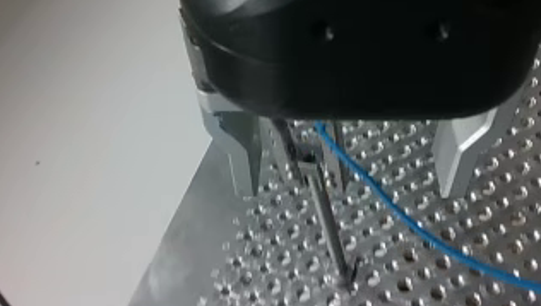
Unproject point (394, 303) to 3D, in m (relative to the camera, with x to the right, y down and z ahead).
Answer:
(0.075, 0.091, 0.310)

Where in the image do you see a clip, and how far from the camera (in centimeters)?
[319, 192], 25.8 centimeters

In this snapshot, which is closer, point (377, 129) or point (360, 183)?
point (360, 183)

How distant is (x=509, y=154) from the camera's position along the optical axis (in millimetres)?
354

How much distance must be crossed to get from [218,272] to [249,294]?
2.8 cm

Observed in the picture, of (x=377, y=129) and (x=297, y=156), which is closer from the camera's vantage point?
(x=297, y=156)

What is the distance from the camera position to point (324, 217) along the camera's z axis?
0.275 metres

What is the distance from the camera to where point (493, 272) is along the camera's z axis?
300 millimetres

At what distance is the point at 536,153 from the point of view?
1.140 ft

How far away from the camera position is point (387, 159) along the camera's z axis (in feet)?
1.231

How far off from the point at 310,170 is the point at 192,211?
169mm

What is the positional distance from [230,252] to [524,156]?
213mm

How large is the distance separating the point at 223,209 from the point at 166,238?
0.044 metres

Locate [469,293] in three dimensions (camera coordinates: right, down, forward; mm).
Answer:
(119, 84, 303)

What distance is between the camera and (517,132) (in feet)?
1.185

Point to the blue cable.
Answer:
(454, 257)

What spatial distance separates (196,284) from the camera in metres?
0.351

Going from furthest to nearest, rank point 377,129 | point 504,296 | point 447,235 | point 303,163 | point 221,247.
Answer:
point 377,129 > point 221,247 > point 447,235 > point 504,296 > point 303,163

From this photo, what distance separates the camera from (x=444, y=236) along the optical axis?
33.0 centimetres
